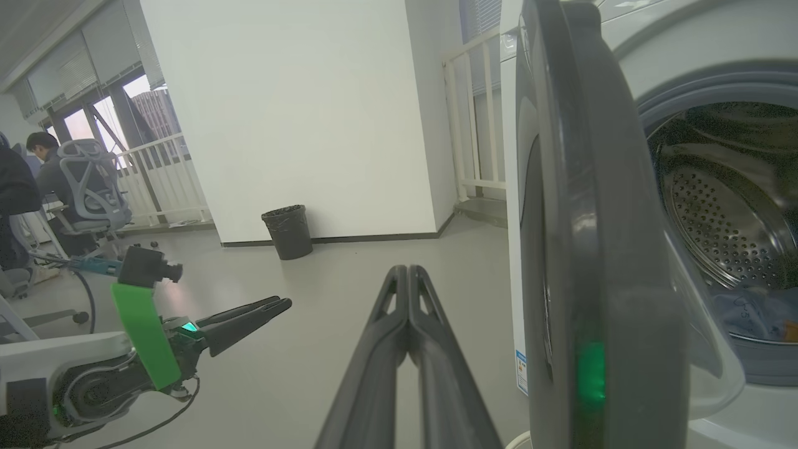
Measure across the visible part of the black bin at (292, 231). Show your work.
Physical size ≈ 21.7 cm
Edges: (271, 238), (308, 227)
Apparent size = √((308 - 271)² + (238 - 227)²) = 39 px
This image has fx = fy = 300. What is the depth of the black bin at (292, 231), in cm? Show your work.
Distance from the camera = focal length × physical size / apparent size = 300 × 21.7 / 39 = 166.9 cm
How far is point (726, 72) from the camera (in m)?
0.257
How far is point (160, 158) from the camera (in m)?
2.923
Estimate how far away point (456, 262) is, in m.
1.421
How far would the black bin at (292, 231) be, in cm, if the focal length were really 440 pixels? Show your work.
Distance from the camera = focal length × physical size / apparent size = 440 × 21.7 / 39 = 244.8 cm
